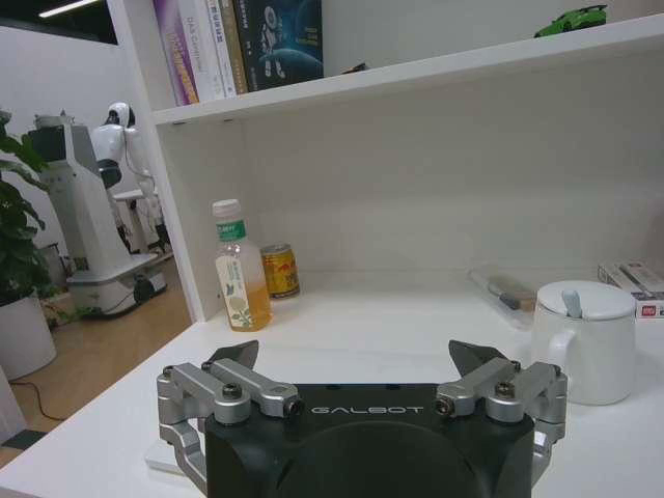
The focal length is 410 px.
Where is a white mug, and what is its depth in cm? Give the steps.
Position in the image: (581, 343)
Edges: (583, 280), (583, 404)
Span in the image = 404 - 280 = 124 px
Physical span ≈ 12.2 cm
Depth = focal length · physical span / span in the image = 410 · 12.2 / 124 = 40.3 cm
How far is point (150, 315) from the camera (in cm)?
270.3
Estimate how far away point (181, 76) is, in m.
0.626
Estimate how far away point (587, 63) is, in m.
0.591
